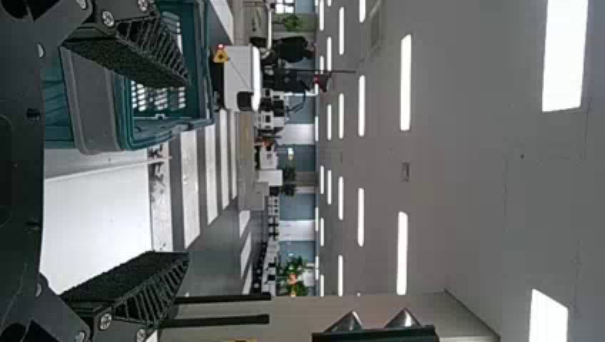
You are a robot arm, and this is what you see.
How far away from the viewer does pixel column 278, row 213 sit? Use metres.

13.17m

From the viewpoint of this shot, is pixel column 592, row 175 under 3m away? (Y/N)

Y

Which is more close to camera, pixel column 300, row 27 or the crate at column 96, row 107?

the crate at column 96, row 107

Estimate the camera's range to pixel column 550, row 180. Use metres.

1.93m

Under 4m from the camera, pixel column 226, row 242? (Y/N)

N

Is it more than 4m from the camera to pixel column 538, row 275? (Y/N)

N

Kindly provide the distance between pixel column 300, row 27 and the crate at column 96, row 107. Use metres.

13.65m

